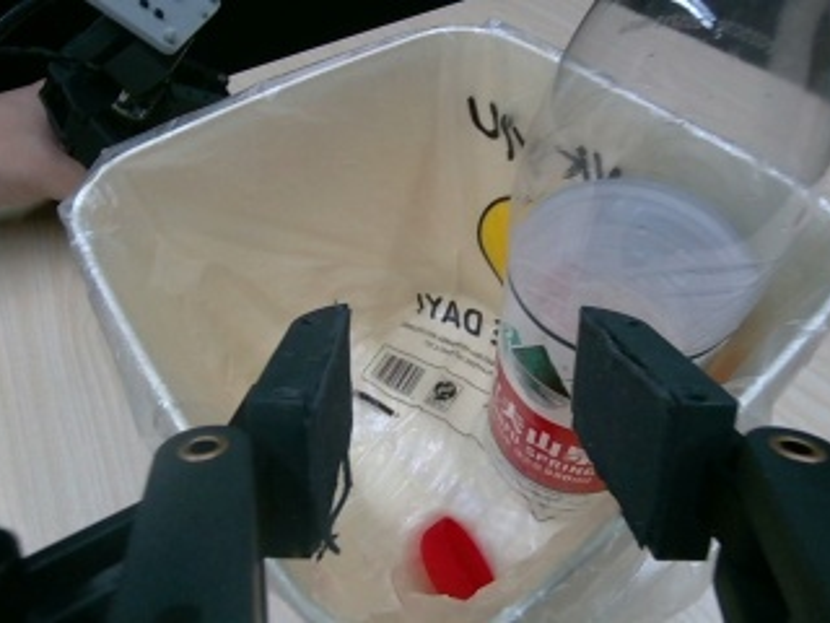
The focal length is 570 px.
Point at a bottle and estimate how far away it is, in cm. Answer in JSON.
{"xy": [683, 136], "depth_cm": 10.0}
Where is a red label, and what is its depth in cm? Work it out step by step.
Pixel: (538, 445)
Edge pixels: (494, 404), (589, 492)
Apparent span = √((589 - 494)² + (492 - 404)²) = 129 px
Real span ≈ 4.4 cm
Distance = focal length × real span / apparent span = 570 × 4.4 / 129 = 19.4 cm
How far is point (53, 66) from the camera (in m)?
0.272
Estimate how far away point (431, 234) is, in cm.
27.1
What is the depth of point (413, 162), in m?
0.235
